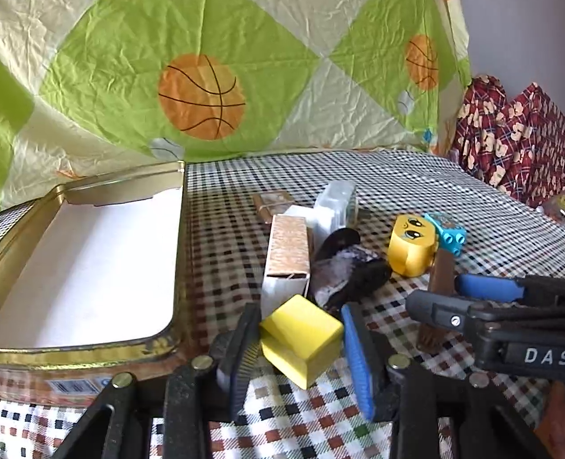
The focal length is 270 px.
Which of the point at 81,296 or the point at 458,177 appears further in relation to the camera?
the point at 458,177

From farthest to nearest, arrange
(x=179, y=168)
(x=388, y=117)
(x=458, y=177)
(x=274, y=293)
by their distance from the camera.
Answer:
(x=388, y=117) > (x=458, y=177) > (x=179, y=168) > (x=274, y=293)

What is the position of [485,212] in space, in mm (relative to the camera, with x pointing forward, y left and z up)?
(348, -325, 31)

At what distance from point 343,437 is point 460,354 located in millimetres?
96

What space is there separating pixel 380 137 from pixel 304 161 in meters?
0.232

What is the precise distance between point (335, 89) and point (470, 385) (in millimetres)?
565

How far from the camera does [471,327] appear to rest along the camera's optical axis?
0.324 ft

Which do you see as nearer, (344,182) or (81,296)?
(81,296)

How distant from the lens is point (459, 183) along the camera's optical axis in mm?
477

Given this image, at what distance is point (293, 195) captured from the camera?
0.364 meters

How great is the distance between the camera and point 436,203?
1.190 ft

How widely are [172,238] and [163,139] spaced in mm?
269

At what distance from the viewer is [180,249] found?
0.155 metres

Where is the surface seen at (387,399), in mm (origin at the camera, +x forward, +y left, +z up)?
(63, -29, -49)

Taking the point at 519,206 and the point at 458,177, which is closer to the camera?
the point at 519,206

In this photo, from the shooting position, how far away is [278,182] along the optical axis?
1.341ft

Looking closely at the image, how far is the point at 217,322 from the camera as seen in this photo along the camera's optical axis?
0.543ft

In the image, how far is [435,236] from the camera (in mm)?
213

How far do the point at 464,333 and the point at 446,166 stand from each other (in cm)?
59.0

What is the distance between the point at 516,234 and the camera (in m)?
0.284

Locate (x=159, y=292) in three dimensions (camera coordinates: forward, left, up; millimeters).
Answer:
(181, 91, -45)

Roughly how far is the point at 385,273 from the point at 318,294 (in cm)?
6.0

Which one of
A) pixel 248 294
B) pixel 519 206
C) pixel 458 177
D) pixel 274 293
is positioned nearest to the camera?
pixel 274 293
